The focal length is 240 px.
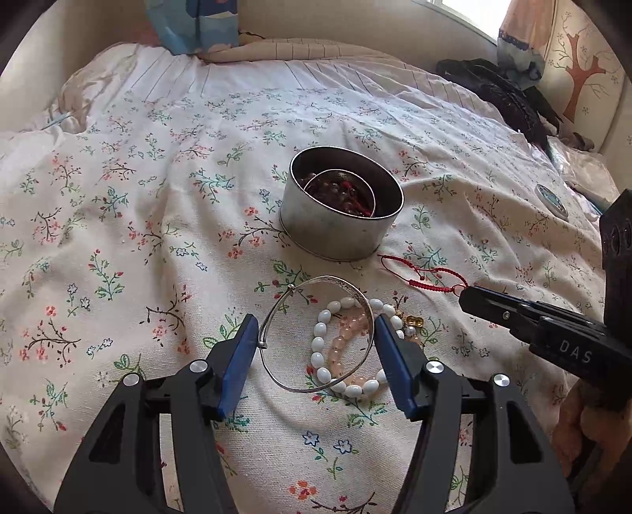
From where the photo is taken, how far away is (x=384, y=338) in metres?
0.101

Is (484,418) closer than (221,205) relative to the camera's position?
Yes

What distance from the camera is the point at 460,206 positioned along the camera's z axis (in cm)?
23.8

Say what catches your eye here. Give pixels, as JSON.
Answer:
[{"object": "window", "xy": [466, 16]}, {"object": "floral quilt", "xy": [158, 221]}]

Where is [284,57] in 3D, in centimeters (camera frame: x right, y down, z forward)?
(-9.9, -66.8, 60.7)

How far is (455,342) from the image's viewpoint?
150mm

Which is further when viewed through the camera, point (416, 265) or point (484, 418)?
point (416, 265)

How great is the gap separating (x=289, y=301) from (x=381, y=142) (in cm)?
25.1

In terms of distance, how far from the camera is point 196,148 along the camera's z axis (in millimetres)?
242

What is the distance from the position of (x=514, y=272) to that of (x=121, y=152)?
0.498 metres

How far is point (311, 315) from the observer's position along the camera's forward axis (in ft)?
0.520

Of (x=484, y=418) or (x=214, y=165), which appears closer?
(x=484, y=418)

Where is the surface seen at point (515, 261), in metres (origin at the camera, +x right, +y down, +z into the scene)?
(0.239, 0.004, 0.215)

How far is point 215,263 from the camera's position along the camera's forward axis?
172 millimetres

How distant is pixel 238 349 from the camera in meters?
0.093

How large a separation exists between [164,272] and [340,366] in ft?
0.470

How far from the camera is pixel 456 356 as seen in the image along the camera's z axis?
0.142 metres

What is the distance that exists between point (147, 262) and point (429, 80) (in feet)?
2.994
